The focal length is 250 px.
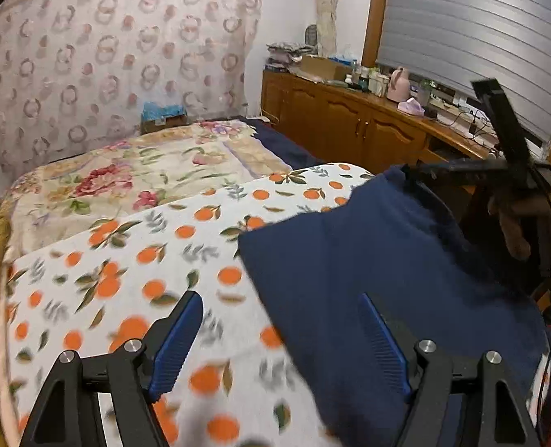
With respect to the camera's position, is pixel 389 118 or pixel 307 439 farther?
pixel 389 118

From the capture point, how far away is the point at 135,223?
25.0 cm

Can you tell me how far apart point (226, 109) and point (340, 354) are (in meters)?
2.057

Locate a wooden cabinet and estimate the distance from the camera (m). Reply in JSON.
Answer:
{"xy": [347, 117], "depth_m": 1.381}

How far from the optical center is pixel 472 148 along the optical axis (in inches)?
34.99

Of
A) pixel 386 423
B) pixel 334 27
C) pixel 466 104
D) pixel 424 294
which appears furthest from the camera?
pixel 334 27

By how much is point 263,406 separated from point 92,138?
2006 millimetres

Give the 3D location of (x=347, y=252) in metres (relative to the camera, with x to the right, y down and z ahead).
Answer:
(0.066, 0.026, 0.224)

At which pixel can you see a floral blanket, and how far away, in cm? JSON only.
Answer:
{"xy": [130, 170], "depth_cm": 85.3}

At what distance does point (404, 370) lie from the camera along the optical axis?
0.199 feet

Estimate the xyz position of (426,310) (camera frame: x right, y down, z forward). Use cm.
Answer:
(12.8, 7.3, 17.9)

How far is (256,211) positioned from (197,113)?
182.7cm

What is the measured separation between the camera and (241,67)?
5.659 feet

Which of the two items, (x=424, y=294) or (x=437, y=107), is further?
(x=437, y=107)

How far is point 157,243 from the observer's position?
0.233 meters

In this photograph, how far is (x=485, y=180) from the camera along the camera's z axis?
163 mm

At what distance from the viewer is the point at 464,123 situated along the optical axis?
1076 mm

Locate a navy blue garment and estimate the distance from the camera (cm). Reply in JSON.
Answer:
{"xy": [367, 264], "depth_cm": 21.4}

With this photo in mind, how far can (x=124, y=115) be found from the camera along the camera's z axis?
4.875 feet

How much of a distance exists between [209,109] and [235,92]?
24.9cm
